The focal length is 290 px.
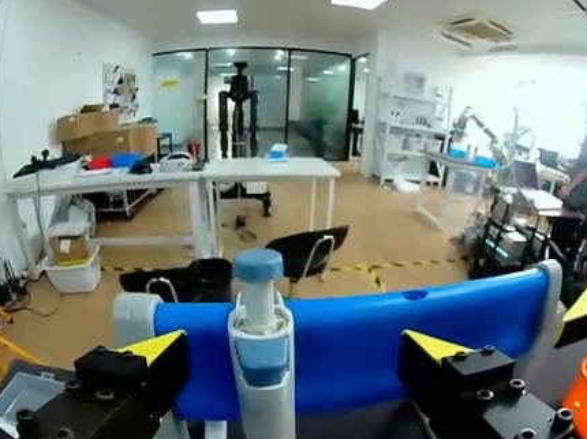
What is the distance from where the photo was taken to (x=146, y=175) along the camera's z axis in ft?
4.991

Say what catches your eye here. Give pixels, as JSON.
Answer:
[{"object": "pipette", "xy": [261, 372]}]

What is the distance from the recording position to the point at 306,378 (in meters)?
0.132

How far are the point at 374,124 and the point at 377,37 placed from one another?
148.2 cm

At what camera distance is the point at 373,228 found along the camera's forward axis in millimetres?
2781

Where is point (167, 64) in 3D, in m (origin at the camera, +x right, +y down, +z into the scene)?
(-2.496, -3.108, 4.783)

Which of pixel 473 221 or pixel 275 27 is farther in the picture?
pixel 275 27

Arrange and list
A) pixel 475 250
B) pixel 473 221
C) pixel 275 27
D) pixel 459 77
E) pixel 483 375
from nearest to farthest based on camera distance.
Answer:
1. pixel 483 375
2. pixel 475 250
3. pixel 473 221
4. pixel 459 77
5. pixel 275 27

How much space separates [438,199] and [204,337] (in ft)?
14.089

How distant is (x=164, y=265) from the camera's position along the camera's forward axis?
2010 mm

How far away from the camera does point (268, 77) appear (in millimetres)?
5167

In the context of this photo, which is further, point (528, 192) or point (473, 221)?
point (473, 221)

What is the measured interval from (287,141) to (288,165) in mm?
4035

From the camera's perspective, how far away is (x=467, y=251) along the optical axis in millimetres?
2384

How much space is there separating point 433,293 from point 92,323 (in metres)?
1.834

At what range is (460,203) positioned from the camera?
12.190 feet

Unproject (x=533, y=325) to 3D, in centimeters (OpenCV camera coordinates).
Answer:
(18.7, 8.0, 15.6)

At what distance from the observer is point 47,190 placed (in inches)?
53.43
